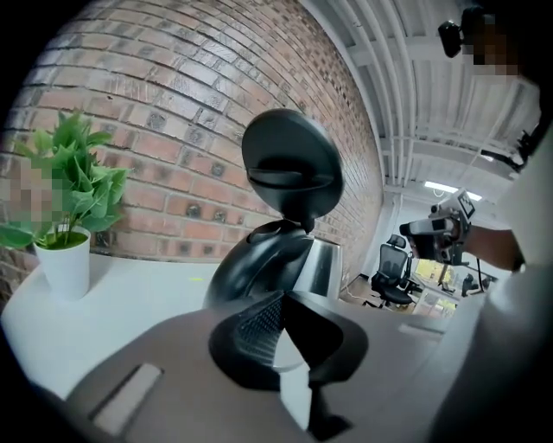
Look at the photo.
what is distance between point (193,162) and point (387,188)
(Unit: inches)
Around 136.3 in.

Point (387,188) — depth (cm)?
The depth is 238.6 cm.

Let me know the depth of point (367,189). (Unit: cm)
The depth is 145.5 cm.

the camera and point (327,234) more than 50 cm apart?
yep

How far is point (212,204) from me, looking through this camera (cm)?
That's 35.4 cm.

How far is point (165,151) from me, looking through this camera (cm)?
Approximately 23.2 cm.

